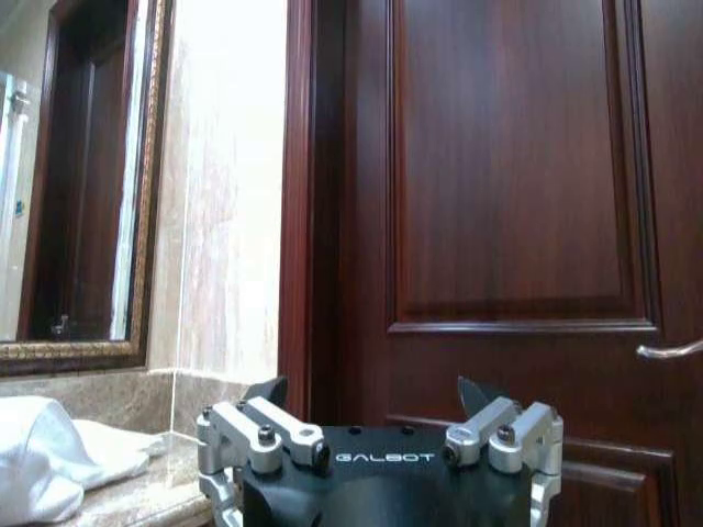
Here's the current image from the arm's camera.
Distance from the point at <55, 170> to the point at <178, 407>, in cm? 128.6 centimetres or so.
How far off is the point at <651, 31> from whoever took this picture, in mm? Roughly 559 millimetres.
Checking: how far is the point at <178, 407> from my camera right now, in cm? 87.9 centimetres from the camera.
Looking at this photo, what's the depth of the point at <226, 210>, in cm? I'd estimate 91.2 centimetres.
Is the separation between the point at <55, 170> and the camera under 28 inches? no
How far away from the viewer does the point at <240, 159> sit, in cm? I'd say 90.9 centimetres.
